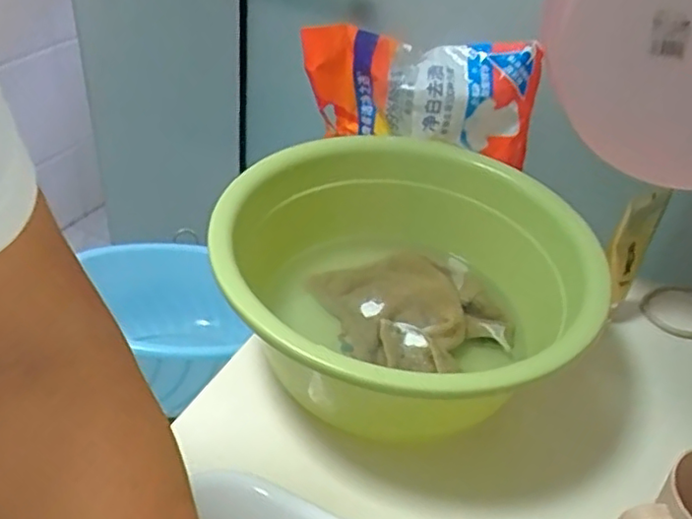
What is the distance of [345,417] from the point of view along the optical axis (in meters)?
0.56

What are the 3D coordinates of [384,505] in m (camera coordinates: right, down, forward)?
(0.031, 0.196, 0.511)

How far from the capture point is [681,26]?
502mm

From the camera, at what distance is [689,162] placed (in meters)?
0.67

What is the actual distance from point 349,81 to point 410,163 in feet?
0.37

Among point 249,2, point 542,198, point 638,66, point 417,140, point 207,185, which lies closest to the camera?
point 638,66

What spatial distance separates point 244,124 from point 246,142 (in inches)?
1.02

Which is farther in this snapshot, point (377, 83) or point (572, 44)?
point (377, 83)

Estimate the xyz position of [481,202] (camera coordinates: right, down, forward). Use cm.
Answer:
(14.4, -6.0, 67.5)

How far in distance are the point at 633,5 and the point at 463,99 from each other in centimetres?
25.2

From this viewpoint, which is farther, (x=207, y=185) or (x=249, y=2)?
(x=207, y=185)

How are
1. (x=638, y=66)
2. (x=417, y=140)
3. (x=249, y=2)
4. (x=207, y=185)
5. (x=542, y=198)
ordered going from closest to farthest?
(x=638, y=66)
(x=542, y=198)
(x=417, y=140)
(x=249, y=2)
(x=207, y=185)

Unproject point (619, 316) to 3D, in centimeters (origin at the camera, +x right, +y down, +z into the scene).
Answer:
(31.9, 6.6, 73.9)

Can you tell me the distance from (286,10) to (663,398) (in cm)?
61.1

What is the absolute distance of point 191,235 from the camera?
107.0 centimetres

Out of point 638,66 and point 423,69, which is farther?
point 423,69

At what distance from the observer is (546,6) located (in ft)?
2.02

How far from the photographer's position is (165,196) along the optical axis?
1083 mm

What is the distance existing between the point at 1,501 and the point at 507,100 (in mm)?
587

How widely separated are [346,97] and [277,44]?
16.6cm

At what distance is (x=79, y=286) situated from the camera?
290 millimetres

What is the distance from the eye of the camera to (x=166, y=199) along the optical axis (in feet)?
3.57

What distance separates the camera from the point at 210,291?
3.458ft
